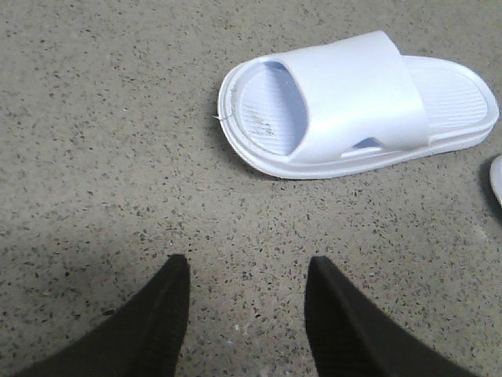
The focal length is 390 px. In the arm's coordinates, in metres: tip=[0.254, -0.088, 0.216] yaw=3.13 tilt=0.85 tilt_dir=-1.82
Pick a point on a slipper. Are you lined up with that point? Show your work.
Slipper: at (349, 106)
Where the gripper would land if lowered vertically: (192, 317)
Gap right in the picture ~ 0.076 m
Gap up in the picture ~ 0.118 m
Picture right, in the arm's axes = (cos(yaw), sin(yaw)) = (cos(3.13), sin(3.13)) = (-1.000, 0.012)
Picture up, in the arm's axes = (-sin(yaw), cos(yaw)) = (-0.012, -1.000)
Move = gap right * picture right + gap up * picture up = 0.076 * (-1.000, 0.012) + 0.118 * (-0.012, -1.000) = (-0.077, -0.117) m
New position = tip + move = (0.254, -0.088) + (-0.077, -0.117) = (0.177, -0.205) m
Distance to move = sqrt((-0.077)**2 + (-0.117)**2) = 0.140 m
Lined up (within 0.02 m)? 0.140 >= 0.02, so no
